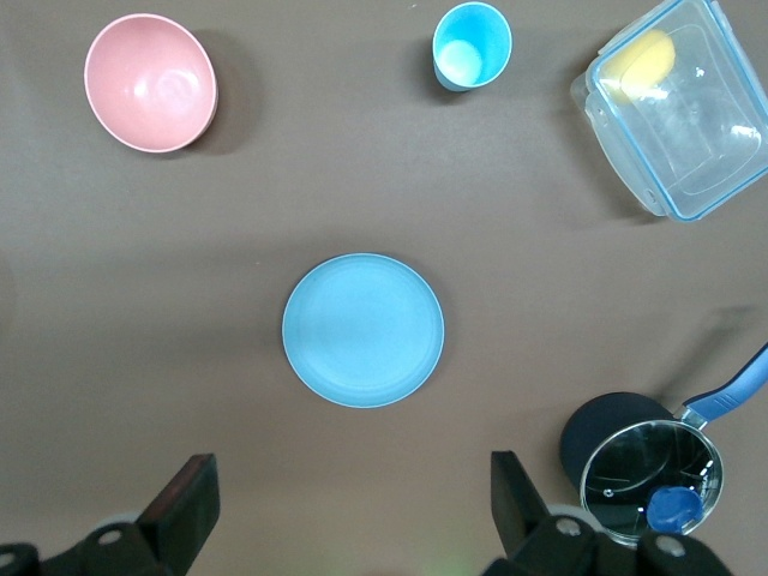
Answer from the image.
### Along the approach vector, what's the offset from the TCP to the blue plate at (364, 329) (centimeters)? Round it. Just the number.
43

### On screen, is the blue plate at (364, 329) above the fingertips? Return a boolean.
true

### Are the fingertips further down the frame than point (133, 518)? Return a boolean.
false

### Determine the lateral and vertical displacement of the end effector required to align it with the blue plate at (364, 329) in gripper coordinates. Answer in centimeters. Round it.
left: 1, down: 4

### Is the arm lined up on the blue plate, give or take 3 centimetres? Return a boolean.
false

